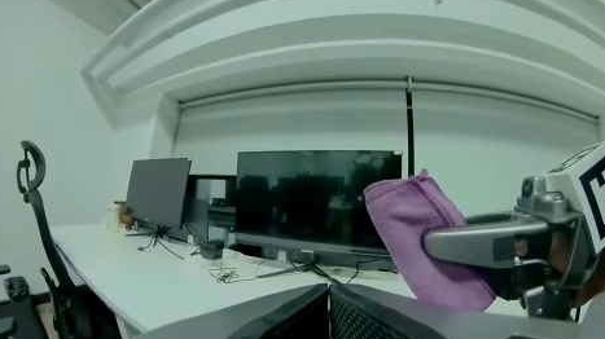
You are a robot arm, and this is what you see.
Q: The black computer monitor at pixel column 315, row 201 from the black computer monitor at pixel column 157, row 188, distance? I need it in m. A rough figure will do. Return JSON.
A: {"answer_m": 0.92}
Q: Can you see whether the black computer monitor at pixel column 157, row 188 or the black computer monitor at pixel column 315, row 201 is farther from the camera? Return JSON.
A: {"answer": "black computer monitor at pixel column 157, row 188"}
